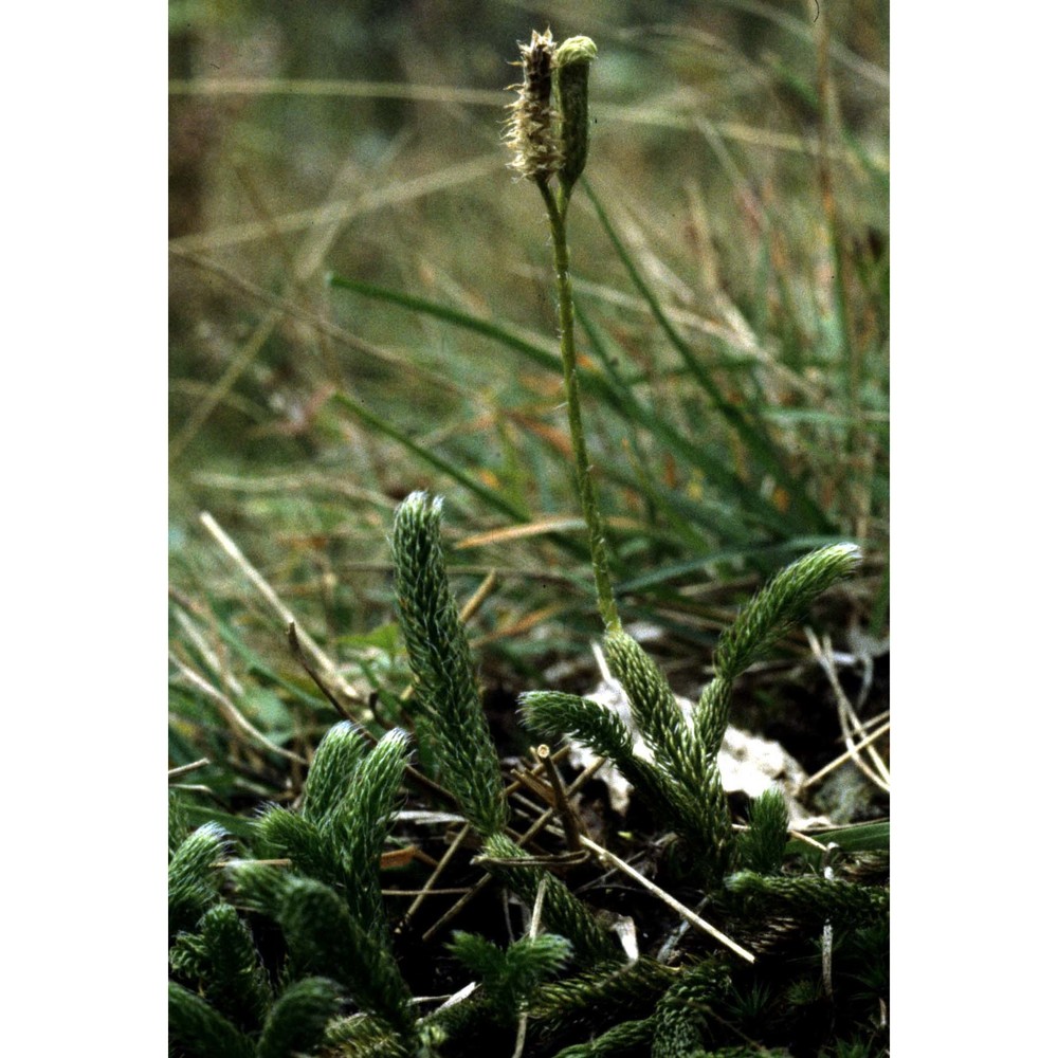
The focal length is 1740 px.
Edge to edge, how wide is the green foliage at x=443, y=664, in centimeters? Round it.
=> ~1cm
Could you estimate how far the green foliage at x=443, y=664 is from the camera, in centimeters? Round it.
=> ~34cm
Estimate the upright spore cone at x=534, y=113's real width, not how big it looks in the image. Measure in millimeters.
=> ~8mm
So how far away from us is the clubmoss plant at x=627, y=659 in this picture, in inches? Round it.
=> ~13in
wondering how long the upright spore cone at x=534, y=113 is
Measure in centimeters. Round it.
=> ~3cm
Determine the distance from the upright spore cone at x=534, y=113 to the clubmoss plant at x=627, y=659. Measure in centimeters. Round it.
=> ~11cm
